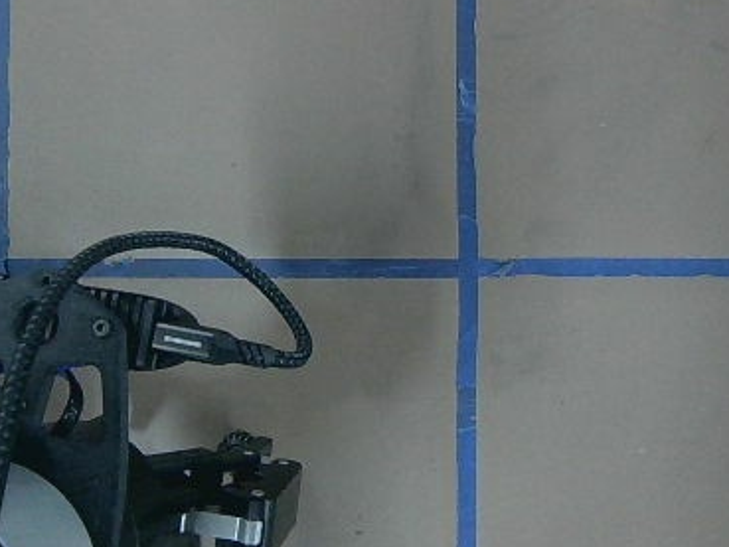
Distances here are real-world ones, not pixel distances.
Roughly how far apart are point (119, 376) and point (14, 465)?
0.138 feet

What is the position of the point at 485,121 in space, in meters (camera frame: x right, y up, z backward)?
(0.063, 0.079, -0.472)

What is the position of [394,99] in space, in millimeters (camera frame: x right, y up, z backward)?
(15, 91, -475)

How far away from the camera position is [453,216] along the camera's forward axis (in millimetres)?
477

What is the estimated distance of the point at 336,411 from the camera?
19.24 inches

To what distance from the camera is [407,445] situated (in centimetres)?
48.8

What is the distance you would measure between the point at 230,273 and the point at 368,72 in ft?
0.420

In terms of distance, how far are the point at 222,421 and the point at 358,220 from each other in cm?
12.8

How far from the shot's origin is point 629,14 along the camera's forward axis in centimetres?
46.4

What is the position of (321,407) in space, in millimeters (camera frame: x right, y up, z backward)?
(-23, -70, -489)

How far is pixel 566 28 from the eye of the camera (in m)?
0.466

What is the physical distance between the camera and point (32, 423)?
0.314 m

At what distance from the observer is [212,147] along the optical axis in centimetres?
48.2

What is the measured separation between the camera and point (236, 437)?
0.481 meters

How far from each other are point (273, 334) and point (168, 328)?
0.476ft

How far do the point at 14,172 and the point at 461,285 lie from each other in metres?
0.242

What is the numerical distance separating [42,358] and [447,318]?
22.4 centimetres

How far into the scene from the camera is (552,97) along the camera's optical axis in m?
0.469
